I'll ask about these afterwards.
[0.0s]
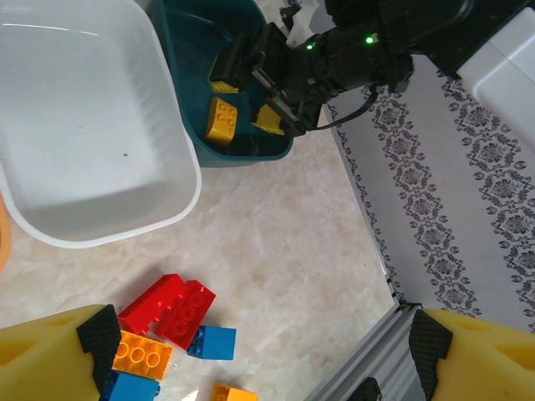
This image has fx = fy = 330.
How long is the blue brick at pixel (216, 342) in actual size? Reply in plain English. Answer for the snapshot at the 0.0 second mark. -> It's about 0.05 meters long.
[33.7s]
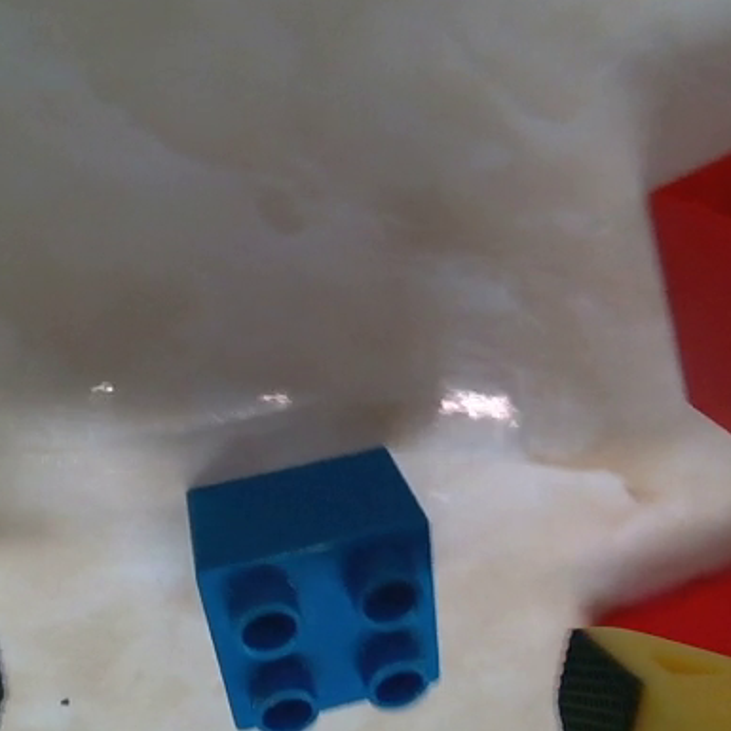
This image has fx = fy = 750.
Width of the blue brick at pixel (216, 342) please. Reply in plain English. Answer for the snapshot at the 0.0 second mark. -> Somewhere near 0.03 meters.
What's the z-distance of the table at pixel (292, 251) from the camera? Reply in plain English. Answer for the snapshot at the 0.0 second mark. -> About 0.48 meters from the camera.
